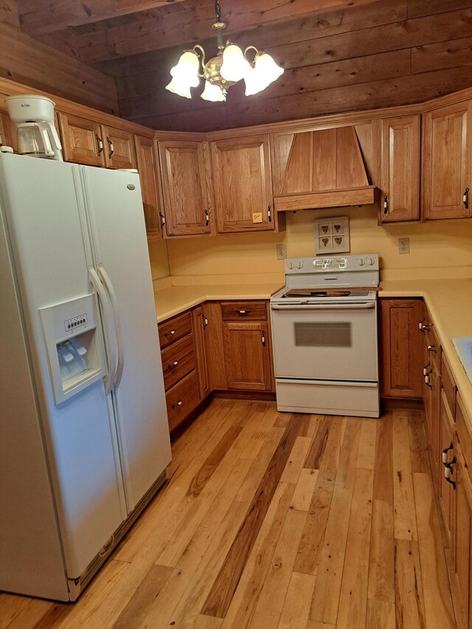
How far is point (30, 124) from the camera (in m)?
1.839
